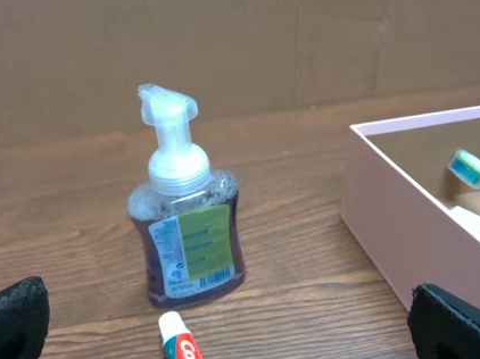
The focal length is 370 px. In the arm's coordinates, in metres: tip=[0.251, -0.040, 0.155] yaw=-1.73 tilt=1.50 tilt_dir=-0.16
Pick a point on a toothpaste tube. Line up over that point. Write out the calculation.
Toothpaste tube: at (181, 342)
Where the gripper would land: below the image
Error right in the image ≈ -0.043 m
Error up in the image ≈ 0.088 m
Image right, in the arm's axes = (cos(yaw), sin(yaw)) = (cos(-1.73), sin(-1.73)) = (-0.159, -0.987)
Image up, in the arm's axes = (-sin(yaw), cos(yaw)) = (0.987, -0.159)
Move = error right × image right + error up × image up = -0.043 × (-0.159, -0.987) + 0.088 × (0.987, -0.159) = (0.094, 0.028) m
New position = tip + move = (0.251, -0.040) + (0.094, 0.028) = (0.345, -0.012) m
Distance to move = √(0.094² + 0.028²) = 0.098 m
Lined up to begin with (within 0.02 m)? 0.098 ≥ 0.02, so no
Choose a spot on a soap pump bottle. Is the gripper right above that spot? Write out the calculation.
Soap pump bottle: at (181, 205)
Where the gripper would land: below the image
Error right in the image ≈ -0.038 m
Error up in the image ≈ 0.139 m
Image right, in the arm's axes = (cos(yaw), sin(yaw)) = (cos(-1.73), sin(-1.73)) = (-0.159, -0.987)
Image up, in the arm's axes = (-sin(yaw), cos(yaw)) = (0.987, -0.159)
Move = error right × image right + error up × image up = -0.038 × (-0.159, -0.987) + 0.139 × (0.987, -0.159) = (0.143, 0.015) m
New position = tip + move = (0.251, -0.040) + (0.143, 0.015) = (0.394, -0.025) m
Distance to move = √(0.143² + 0.015²) = 0.144 m
Lined up (within 0.02 m)? 0.144 ≥ 0.02, so no
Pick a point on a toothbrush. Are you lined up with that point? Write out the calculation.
Toothbrush: at (470, 168)
Where the gripper would land: below the image
Error right in the image ≈ 0.221 m
Error up in the image ≈ 0.235 m
Image right, in the arm's axes = (cos(yaw), sin(yaw)) = (cos(-1.73), sin(-1.73)) = (-0.159, -0.987)
Image up, in the arm's axes = (-sin(yaw), cos(yaw)) = (0.987, -0.159)
Move = error right × image right + error up × image up = 0.221 × (-0.159, -0.987) + 0.235 × (0.987, -0.159) = (0.197, -0.255) m
New position = tip + move = (0.251, -0.040) + (0.197, -0.255) = (0.448, -0.295) m
Distance to move = √(0.197² + (-0.255)²) = 0.322 m
Lined up (within 0.02 m)? 0.322 ≥ 0.02, so no
